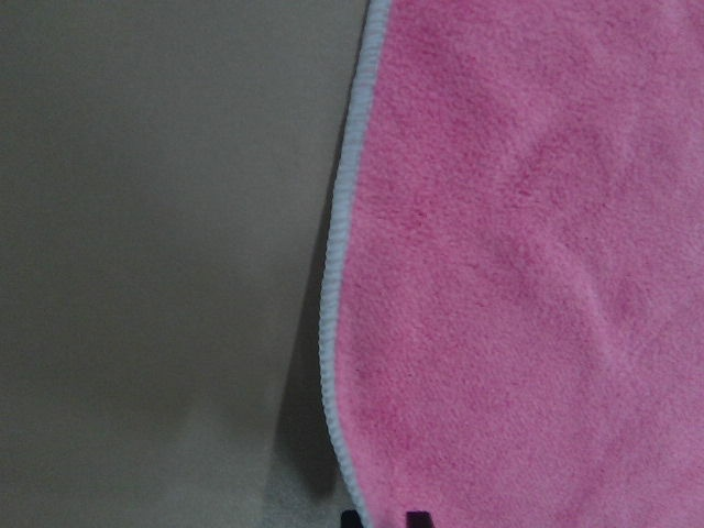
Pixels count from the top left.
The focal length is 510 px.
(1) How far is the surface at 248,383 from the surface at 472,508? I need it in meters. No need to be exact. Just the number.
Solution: 0.10
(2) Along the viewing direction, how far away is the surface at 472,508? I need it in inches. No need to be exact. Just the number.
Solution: 7
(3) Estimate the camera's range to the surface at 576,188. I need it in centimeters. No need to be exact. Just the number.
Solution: 18
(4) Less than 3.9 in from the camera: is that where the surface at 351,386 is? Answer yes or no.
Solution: no
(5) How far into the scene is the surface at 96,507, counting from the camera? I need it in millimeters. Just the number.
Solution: 148
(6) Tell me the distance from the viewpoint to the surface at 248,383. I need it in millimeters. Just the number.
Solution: 157
